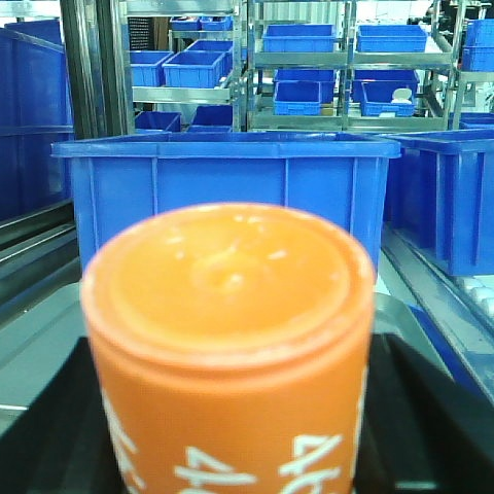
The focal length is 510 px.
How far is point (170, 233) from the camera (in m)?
0.09
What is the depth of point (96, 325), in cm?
7.3
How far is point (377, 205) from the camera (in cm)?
52.0
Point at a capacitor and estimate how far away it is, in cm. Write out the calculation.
Pixel: (228, 310)
Edge pixels: (91, 348), (369, 348)
Size in pixels = 369 - 91 = 278 px
True size ≈ 4.2 cm
Distance = focal length × true size / size in pixels = 510 × 4.2 / 278 = 7.7 cm
